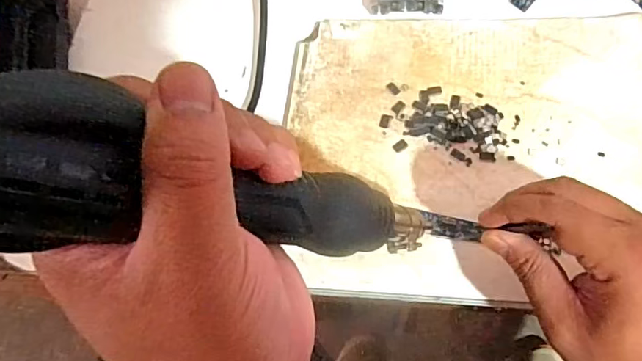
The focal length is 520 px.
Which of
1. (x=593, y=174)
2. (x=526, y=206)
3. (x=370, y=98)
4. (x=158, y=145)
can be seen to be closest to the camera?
(x=158, y=145)

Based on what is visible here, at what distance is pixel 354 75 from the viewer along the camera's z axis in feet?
1.29

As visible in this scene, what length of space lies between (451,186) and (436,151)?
0.03 meters

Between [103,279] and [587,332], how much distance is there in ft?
0.68

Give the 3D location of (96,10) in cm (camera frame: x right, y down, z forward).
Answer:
(-18.4, -14.2, 45.7)

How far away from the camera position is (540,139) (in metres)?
0.36

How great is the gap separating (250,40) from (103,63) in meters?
0.11

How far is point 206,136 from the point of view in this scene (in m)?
0.15

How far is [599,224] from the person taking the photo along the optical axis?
0.23 meters

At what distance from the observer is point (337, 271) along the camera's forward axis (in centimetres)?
34.8

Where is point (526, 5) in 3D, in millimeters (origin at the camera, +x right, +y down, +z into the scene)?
(170, -145, 404)

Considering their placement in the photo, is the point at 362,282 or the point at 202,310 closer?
the point at 202,310

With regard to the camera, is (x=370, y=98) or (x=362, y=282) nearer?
(x=362, y=282)

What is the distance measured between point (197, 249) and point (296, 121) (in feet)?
0.80

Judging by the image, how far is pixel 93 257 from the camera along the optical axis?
0.17m

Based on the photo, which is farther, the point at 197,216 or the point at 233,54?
the point at 233,54

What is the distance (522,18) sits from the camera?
39.9cm

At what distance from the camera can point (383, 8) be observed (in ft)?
1.35

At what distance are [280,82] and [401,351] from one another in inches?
27.84

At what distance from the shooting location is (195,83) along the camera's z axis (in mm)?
156

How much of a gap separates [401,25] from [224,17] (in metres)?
0.15

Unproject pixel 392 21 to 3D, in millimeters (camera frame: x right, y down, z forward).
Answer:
(57, -127, 406)

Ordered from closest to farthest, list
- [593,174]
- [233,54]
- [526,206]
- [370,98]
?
1. [526,206]
2. [593,174]
3. [370,98]
4. [233,54]
